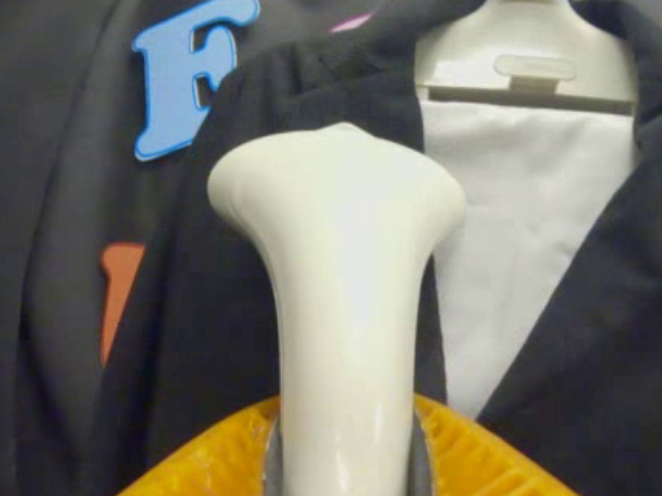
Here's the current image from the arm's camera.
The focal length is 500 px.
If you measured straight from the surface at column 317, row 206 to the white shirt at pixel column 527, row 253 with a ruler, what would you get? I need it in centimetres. 12.2 cm
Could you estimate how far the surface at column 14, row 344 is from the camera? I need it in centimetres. 67.9 cm
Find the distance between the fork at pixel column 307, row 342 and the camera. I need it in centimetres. I can't tell, because I don't see any fork.
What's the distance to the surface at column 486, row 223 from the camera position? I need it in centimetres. 22.5 cm
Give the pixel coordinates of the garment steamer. column 338, row 330
